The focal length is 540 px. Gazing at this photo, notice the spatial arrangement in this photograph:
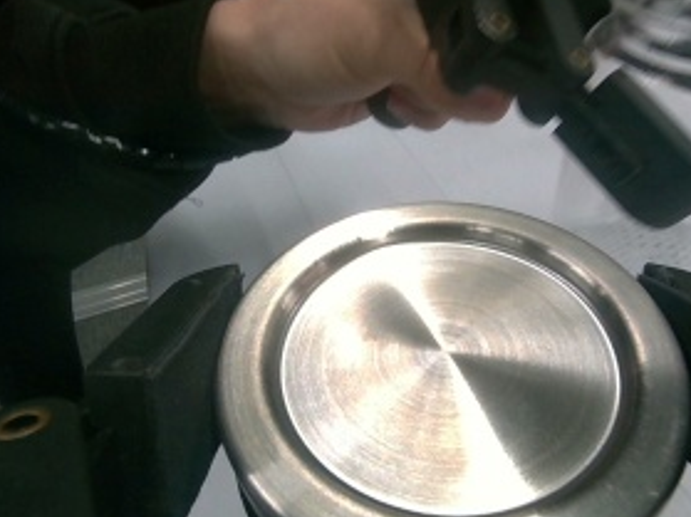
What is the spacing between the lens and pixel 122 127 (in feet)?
0.739

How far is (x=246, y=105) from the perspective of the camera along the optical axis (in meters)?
0.223

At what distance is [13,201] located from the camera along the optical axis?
0.248 meters

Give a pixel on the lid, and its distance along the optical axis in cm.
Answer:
(449, 369), 7.5 cm

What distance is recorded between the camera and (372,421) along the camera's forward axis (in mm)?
71

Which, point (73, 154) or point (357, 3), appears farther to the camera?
point (73, 154)

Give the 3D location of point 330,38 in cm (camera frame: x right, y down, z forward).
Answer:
(-0.5, -7.6, 18.8)

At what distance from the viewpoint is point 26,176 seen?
0.240 meters

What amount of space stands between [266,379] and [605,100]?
0.356 ft

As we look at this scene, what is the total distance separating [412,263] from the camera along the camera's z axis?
86mm

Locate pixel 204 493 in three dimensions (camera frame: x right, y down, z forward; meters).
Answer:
(-0.060, 0.101, 0.235)

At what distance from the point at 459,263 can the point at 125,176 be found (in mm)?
193

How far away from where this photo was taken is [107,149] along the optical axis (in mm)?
229

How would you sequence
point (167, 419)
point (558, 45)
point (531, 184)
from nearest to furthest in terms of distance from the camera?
1. point (167, 419)
2. point (558, 45)
3. point (531, 184)

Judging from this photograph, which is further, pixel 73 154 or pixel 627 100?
pixel 73 154

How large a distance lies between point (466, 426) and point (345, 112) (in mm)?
185

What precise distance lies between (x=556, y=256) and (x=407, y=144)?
0.356 metres

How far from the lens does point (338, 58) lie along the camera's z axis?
0.190 m
